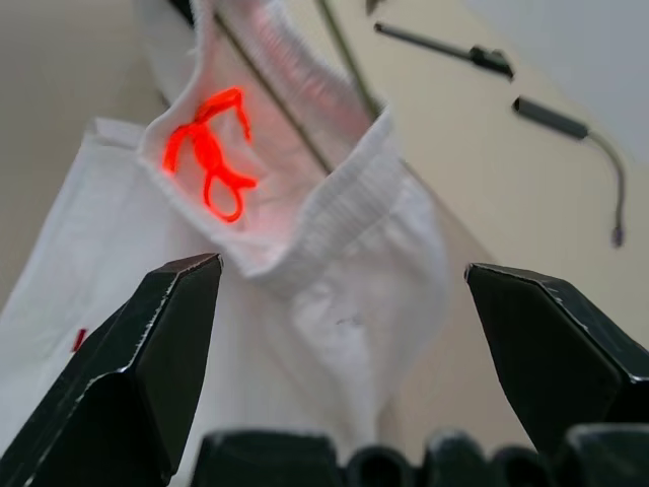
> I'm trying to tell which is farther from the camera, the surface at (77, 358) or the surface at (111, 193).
The surface at (111, 193)
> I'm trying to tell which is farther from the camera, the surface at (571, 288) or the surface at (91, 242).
The surface at (91, 242)
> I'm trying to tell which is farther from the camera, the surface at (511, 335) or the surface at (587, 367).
The surface at (511, 335)
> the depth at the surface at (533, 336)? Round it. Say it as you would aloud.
Eight centimetres
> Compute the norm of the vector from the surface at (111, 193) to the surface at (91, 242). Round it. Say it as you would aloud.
Four centimetres
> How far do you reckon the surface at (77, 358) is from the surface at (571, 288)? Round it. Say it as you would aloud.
Nine centimetres
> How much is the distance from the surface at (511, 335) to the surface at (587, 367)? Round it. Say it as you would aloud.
Two centimetres
